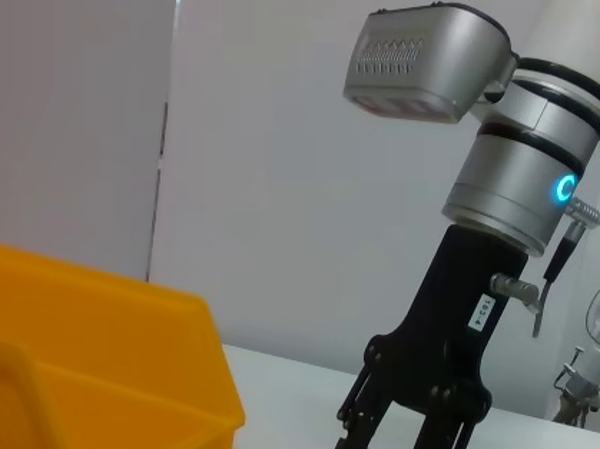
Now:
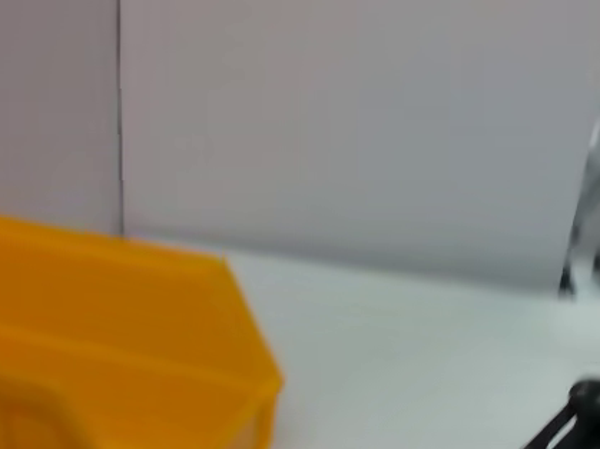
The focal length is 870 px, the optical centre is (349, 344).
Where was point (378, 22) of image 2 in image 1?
[391, 153]
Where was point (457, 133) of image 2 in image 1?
hidden
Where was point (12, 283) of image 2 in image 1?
[18, 310]
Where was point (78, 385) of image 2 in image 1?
[60, 409]
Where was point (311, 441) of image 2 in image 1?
out of view
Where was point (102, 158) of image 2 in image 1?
[132, 249]
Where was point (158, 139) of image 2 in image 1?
[186, 239]
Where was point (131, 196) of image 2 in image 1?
hidden
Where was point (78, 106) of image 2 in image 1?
[116, 198]
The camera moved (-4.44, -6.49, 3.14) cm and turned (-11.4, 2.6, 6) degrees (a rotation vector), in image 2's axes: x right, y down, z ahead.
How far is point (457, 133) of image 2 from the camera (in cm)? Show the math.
Match in image 1: hidden, so can't triangulate
Depth ≈ 71.3 cm
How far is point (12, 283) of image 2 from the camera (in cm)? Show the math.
Match in image 1: (18, 310)
Lens distortion: small
With the camera's turn undone = (18, 310) rotated by (11.4, -2.6, -6) degrees = (-48, 170)
Shift in y = 170 − 283 = -113 px
Pixels from centre = 170 − 344 = -174 px
Depth = (focal length × move down − pixels from centre × move ahead) / shift = (870 × (-6.49) − (-174) × 3.14) / (-113) = (-5646.3 − (-546.36)) / (-113) = -5099.94 / (-113) = 45.1 cm
